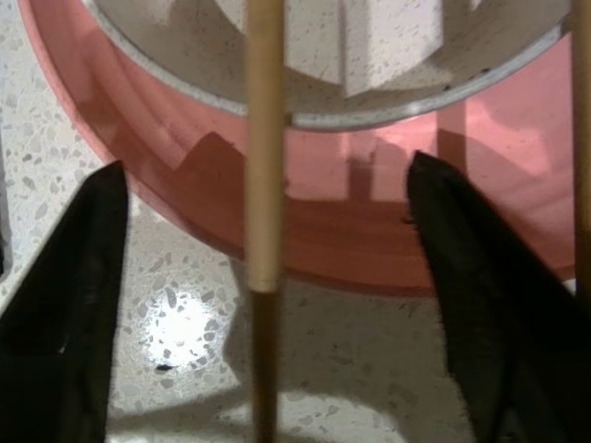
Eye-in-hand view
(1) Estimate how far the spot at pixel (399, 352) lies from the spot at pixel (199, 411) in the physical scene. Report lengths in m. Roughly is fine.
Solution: About 0.06m.
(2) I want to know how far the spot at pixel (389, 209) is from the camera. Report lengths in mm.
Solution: About 155mm.
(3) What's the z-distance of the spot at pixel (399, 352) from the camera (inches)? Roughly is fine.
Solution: About 6in.
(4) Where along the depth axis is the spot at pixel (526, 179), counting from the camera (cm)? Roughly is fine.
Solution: About 15cm.
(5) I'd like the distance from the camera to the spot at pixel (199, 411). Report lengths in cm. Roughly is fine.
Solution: About 16cm.
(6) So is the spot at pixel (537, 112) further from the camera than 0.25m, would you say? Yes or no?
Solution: No.
